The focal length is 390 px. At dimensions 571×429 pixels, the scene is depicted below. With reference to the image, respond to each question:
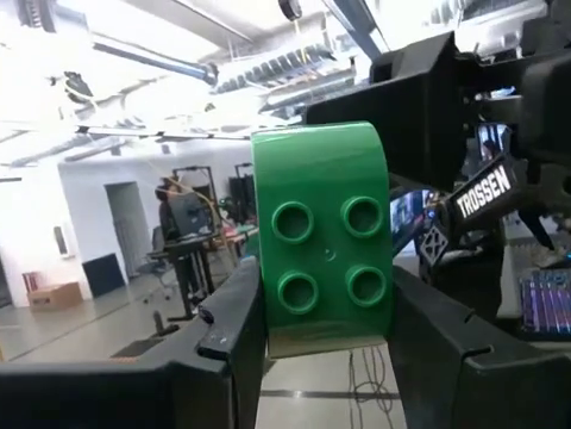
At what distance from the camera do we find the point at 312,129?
0.325 ft

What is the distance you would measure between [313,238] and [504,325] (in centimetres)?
96.4

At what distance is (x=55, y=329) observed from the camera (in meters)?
5.128

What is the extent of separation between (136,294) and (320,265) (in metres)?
6.498

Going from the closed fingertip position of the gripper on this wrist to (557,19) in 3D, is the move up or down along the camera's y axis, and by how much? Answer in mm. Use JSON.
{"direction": "up", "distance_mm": 89}

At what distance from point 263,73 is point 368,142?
15.145ft

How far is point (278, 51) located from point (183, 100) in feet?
5.177

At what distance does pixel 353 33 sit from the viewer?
113.30 inches

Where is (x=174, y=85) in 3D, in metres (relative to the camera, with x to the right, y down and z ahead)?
(-1.391, -1.613, 4.833)

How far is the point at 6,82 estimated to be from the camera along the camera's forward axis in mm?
3786

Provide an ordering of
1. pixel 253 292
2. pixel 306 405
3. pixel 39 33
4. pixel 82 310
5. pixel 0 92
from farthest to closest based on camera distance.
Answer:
1. pixel 82 310
2. pixel 0 92
3. pixel 39 33
4. pixel 306 405
5. pixel 253 292

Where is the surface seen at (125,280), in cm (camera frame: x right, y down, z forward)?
(-259.6, 107.0, 625.2)

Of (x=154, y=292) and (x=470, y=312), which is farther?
(x=154, y=292)

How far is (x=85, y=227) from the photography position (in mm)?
5946

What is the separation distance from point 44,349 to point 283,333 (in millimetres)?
5446

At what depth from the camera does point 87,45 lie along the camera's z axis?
125.53 inches

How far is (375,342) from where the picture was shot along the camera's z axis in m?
0.093

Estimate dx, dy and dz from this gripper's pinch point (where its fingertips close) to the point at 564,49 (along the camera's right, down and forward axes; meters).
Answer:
(0.087, -0.079, 0.025)

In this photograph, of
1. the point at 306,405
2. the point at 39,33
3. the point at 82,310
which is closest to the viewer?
the point at 306,405

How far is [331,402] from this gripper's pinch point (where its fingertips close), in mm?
2560

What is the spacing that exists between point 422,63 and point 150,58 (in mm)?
4348

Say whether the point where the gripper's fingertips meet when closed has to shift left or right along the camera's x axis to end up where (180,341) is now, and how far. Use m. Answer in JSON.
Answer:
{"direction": "left", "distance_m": 0.029}

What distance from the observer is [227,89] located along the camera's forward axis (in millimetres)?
4646

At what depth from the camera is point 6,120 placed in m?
4.163

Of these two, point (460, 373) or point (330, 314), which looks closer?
point (460, 373)

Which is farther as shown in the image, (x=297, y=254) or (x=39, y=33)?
(x=39, y=33)

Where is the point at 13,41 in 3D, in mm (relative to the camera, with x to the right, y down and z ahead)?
(-2208, -1406, 3136)
